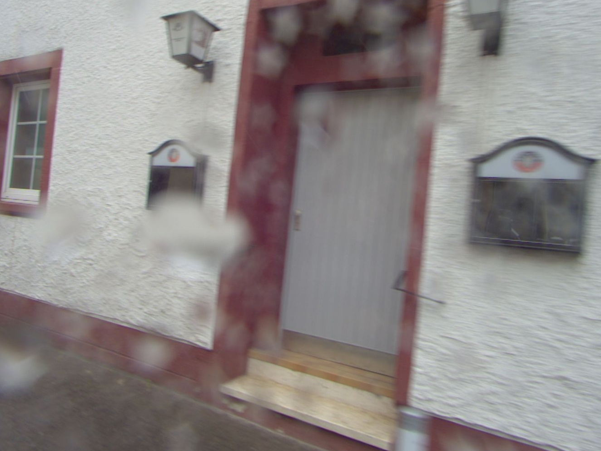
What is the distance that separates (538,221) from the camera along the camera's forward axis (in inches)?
91.3

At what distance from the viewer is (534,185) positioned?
7.50ft

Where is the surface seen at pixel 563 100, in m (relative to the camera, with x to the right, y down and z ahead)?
(1.29, -0.59, 2.26)

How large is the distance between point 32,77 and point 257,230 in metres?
3.23

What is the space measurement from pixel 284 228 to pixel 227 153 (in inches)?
28.5

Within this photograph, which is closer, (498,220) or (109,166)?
(498,220)

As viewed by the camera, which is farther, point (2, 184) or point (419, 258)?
point (2, 184)

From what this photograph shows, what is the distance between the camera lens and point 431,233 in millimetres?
2569

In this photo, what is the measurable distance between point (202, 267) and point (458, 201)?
182 cm

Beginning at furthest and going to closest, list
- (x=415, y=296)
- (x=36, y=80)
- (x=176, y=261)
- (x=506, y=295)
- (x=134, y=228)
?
1. (x=36, y=80)
2. (x=134, y=228)
3. (x=176, y=261)
4. (x=415, y=296)
5. (x=506, y=295)

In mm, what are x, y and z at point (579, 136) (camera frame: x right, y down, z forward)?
(1372, -422, 2259)

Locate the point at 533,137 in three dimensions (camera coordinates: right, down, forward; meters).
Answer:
(1.20, -0.43, 2.36)

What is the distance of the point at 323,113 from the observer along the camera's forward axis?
3.56 metres

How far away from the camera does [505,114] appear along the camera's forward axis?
7.93 ft

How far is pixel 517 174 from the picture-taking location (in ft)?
7.63

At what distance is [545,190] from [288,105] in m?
1.91

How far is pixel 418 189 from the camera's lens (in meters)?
3.12

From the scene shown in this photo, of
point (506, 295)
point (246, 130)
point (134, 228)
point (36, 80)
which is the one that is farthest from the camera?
point (36, 80)

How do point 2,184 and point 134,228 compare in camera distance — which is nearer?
point 134,228

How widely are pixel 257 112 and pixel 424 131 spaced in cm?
122

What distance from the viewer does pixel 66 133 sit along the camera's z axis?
4.18 metres

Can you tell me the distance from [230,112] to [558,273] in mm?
2286

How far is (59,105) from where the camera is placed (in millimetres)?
4236
